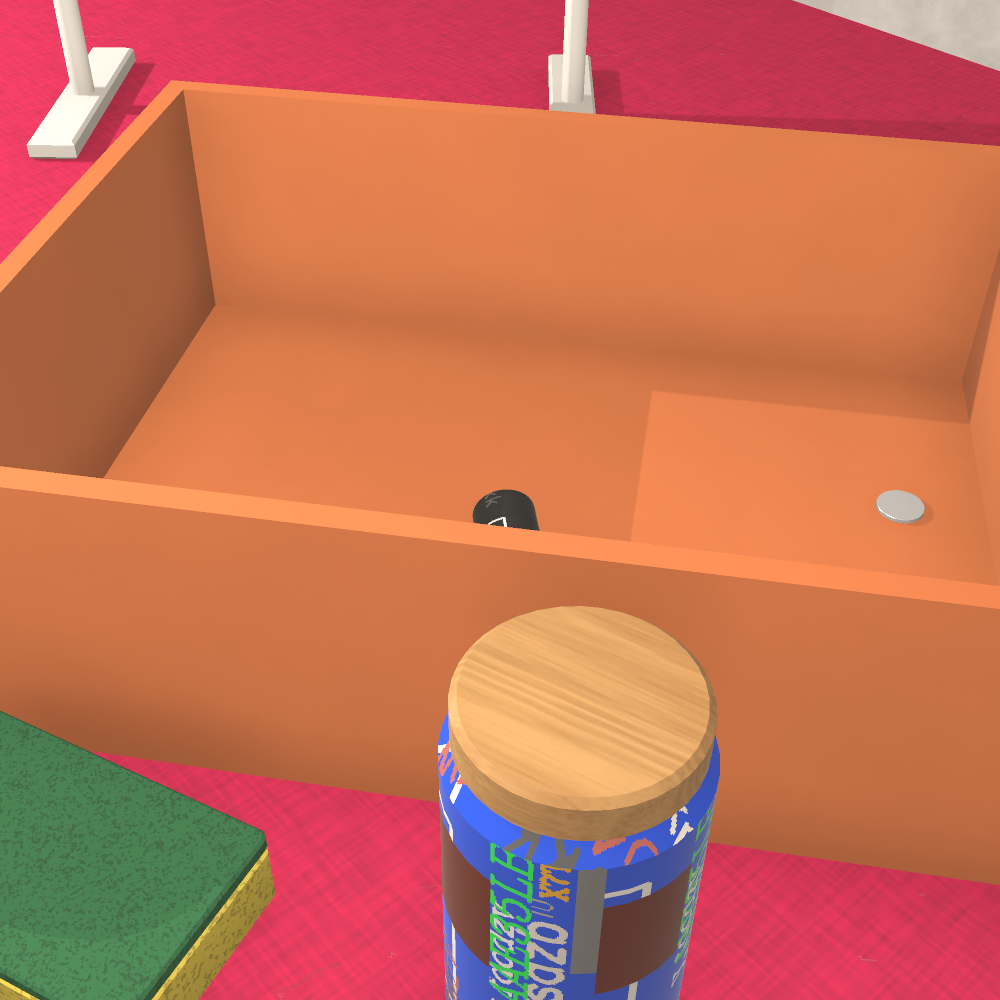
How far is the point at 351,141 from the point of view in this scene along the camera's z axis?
0.62 metres

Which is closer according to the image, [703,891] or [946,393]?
[703,891]

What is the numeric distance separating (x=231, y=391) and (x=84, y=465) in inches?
3.70

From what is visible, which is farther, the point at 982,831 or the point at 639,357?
the point at 639,357

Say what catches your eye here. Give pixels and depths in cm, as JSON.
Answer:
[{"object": "coin", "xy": [900, 506], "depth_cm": 56.5}]

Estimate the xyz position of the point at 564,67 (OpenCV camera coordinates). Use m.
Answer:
(0.042, -0.284, 0.861)

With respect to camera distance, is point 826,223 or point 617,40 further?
point 617,40

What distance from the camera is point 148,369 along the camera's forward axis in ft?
2.01

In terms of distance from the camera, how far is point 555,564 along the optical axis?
0.37m

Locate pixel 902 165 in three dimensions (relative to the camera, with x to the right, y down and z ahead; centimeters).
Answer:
(17.8, -14.8, 57.9)

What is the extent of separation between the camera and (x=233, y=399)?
0.62 metres

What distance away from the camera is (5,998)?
376mm

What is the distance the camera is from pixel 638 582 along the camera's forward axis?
14.52 inches

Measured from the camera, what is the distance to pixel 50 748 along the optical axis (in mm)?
425

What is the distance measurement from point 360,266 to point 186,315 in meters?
0.09

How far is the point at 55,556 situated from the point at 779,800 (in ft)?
0.79

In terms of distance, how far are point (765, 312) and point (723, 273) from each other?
30mm

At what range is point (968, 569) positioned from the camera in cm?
53.7
